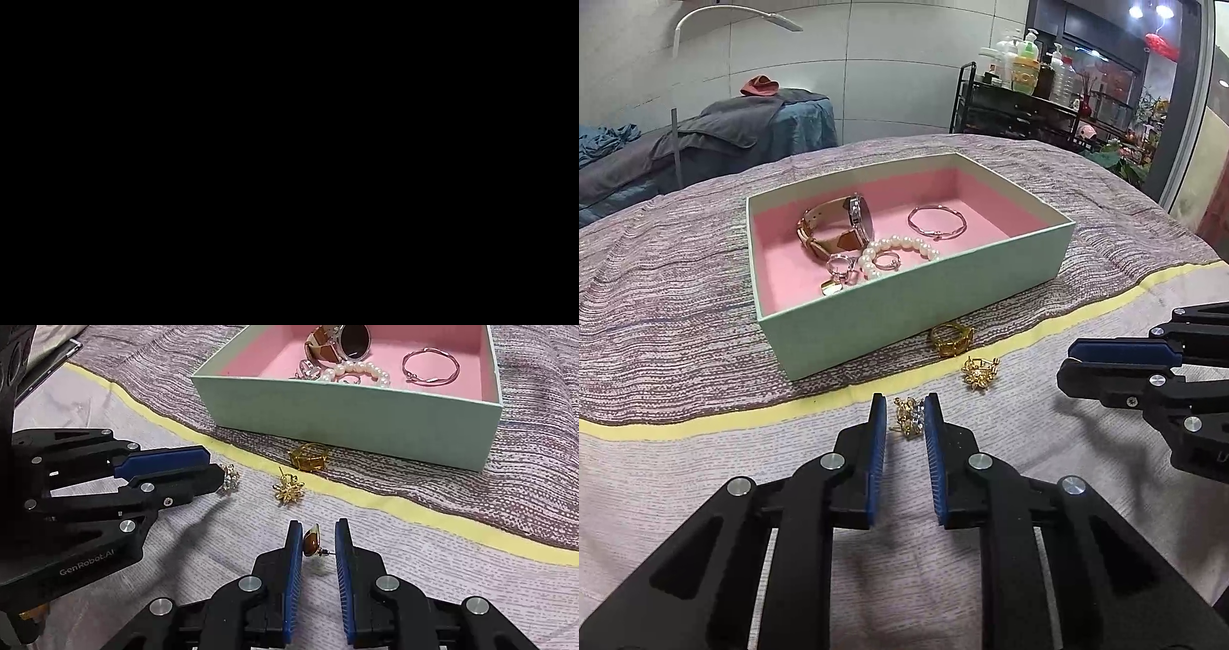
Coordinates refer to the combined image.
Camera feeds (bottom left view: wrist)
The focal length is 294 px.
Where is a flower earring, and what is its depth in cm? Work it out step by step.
Position in the image: (289, 488)
Edge pixels: (279, 503), (297, 477)
Size in the image = sqrt((297 - 279)^2 + (503 - 477)^2) = 32 px
True size: about 1.9 cm
Depth = focal length * true size / size in the image = 294 * 1.9 / 32 = 17.5 cm
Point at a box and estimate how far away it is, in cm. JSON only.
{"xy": [350, 418], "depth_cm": 16.3}
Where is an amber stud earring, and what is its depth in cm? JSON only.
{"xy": [312, 542], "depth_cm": 12.7}
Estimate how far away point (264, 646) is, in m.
0.07
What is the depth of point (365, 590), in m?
0.08
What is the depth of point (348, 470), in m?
0.17
